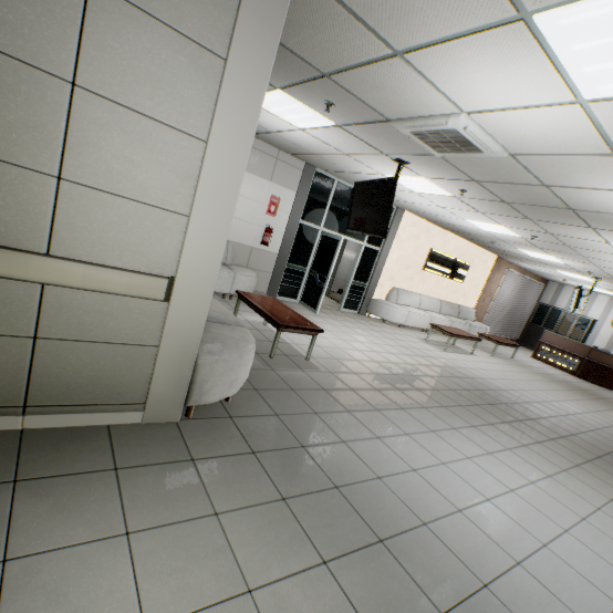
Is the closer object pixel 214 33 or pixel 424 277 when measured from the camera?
pixel 214 33

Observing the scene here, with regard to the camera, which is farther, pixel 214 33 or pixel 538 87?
pixel 538 87

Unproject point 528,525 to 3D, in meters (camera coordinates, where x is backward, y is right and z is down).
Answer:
(-3.03, 1.94, 1.92)

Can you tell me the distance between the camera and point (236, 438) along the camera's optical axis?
2905mm

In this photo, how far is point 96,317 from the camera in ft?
7.64

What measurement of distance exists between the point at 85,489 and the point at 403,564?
1990mm

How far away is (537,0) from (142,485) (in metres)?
3.56

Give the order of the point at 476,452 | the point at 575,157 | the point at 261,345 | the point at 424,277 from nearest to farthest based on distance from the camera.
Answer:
the point at 575,157 < the point at 476,452 < the point at 261,345 < the point at 424,277

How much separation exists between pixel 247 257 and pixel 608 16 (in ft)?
23.0

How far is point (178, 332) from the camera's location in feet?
8.65

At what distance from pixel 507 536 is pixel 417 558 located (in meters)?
1.05

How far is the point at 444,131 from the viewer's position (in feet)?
12.8

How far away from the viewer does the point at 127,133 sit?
211cm

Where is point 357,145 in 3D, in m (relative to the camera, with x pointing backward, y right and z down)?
(-5.65, 0.80, -2.49)

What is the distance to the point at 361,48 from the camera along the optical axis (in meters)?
2.98

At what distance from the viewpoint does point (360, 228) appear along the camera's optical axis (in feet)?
19.8

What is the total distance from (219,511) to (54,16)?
111 inches

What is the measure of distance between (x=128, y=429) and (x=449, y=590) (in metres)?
2.41

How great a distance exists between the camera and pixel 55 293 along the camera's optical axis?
216 cm

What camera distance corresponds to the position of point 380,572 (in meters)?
2.07

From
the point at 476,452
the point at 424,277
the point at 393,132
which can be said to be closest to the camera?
the point at 476,452

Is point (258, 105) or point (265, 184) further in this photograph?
point (265, 184)

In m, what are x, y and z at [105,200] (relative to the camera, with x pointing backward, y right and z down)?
(-2.15, -1.21, -0.63)
